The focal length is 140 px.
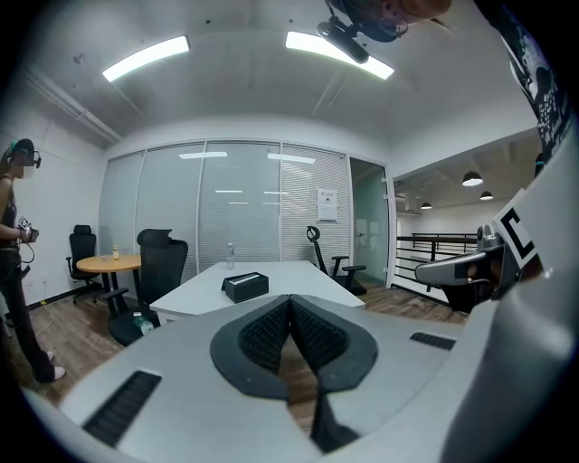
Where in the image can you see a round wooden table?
(106,263)

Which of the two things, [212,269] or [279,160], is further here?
[279,160]

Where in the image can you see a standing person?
[13, 261]

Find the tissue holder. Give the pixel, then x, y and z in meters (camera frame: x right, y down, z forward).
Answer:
[245,286], at (-0.199, 0.263, 0.617)

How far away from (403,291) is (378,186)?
6.538 ft

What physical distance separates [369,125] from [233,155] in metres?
2.697

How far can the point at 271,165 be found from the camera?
1.765 m

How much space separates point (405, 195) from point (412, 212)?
42.4 cm

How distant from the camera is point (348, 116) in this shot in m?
2.015

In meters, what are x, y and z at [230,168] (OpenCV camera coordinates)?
(-0.762, -0.849, 1.662)

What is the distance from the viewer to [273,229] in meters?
1.763

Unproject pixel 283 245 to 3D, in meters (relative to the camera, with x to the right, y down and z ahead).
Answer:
(-0.045, 0.183, 1.786)

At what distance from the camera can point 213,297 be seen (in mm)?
603

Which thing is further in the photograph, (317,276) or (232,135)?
(232,135)

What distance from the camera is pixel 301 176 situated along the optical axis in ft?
6.041

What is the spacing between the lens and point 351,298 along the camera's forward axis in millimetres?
602

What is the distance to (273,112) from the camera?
1.777 meters

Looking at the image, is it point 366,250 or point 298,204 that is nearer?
point 298,204

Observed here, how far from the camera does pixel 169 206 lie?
1499 millimetres

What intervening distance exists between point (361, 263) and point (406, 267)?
0.954 m
